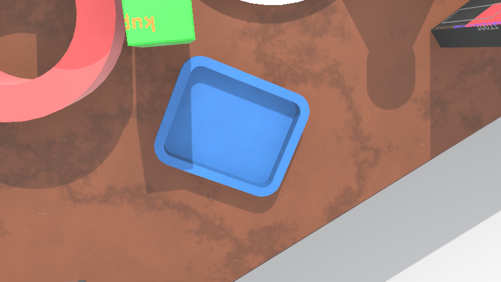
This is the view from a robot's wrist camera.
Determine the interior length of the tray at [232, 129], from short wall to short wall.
Approx. 2.9 in
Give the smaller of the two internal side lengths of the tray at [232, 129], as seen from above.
Approx. 2.3 in
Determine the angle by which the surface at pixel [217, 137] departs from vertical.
Approx. 90 deg
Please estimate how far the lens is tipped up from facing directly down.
Approx. 15 deg
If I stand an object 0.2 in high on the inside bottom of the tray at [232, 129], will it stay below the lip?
Yes
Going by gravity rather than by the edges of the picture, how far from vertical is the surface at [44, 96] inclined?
Approx. 90 deg
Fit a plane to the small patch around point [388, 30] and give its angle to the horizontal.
Approx. 0 deg
